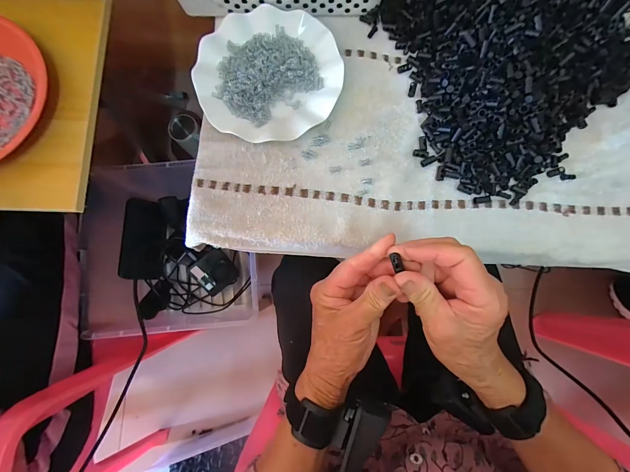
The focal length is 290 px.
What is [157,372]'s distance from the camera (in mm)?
855

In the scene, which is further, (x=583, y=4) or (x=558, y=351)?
(x=558, y=351)

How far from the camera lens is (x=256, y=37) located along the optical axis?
0.379 m

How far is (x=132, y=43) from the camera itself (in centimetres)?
70.7

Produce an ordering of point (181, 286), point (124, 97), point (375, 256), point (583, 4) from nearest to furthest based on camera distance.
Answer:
point (375, 256) → point (583, 4) → point (181, 286) → point (124, 97)

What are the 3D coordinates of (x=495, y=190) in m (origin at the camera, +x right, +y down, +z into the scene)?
(0.226, -0.057, 0.352)

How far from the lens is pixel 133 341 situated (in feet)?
1.849

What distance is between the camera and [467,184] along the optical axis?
352mm

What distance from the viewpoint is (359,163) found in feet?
1.193

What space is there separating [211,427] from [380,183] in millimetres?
821

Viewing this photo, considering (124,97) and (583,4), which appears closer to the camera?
(583,4)

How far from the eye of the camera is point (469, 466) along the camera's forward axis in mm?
289

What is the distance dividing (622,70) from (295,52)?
0.422 metres

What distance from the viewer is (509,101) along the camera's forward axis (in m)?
0.327

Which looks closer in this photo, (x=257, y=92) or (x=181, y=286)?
(x=257, y=92)

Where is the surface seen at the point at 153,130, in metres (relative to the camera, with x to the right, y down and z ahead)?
(-0.455, -0.300, 0.824)

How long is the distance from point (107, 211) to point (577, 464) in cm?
76.5

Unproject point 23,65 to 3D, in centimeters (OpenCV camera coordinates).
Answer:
(-34.3, -20.1, 34.6)

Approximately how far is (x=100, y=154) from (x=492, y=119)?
2.125 ft

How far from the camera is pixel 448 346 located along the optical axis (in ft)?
0.759

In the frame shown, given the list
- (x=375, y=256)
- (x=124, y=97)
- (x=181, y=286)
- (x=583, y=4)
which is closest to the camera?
(x=375, y=256)

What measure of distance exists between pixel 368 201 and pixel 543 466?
0.307 metres
